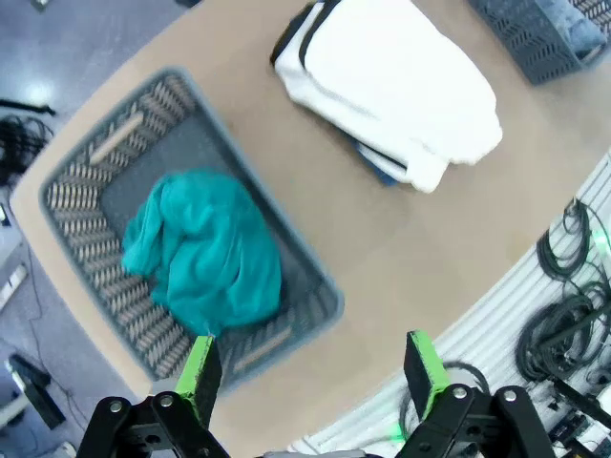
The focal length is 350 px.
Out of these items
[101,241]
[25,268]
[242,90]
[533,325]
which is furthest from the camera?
[25,268]

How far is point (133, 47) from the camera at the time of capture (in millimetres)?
1243

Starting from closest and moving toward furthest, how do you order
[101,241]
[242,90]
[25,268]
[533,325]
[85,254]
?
[85,254] → [101,241] → [242,90] → [533,325] → [25,268]

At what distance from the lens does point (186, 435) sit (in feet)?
0.26

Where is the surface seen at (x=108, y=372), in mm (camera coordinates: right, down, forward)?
(-923, 670, 1342)

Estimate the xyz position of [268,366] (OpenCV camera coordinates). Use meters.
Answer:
(-0.036, 0.137, 0.326)

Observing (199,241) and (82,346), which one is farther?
(82,346)

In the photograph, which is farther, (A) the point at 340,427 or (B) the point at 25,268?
(B) the point at 25,268

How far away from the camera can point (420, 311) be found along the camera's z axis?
0.46 meters

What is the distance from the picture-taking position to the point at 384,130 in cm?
38.3

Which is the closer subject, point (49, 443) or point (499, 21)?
point (499, 21)

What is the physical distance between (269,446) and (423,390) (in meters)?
0.47

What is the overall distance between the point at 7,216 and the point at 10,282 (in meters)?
0.34

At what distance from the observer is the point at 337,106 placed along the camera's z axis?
39.0cm

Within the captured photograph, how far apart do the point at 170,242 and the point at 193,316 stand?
9.7 centimetres

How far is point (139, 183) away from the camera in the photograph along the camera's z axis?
0.43 meters

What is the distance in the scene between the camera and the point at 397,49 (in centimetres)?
36.5

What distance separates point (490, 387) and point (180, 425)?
0.75 meters

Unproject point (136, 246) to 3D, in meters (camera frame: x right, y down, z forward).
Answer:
(-0.183, 0.018, 0.347)

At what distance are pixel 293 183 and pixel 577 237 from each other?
2.111 ft

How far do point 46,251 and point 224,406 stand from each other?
370 mm

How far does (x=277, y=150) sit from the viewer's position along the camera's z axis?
1.437ft

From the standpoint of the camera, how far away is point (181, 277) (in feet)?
1.24
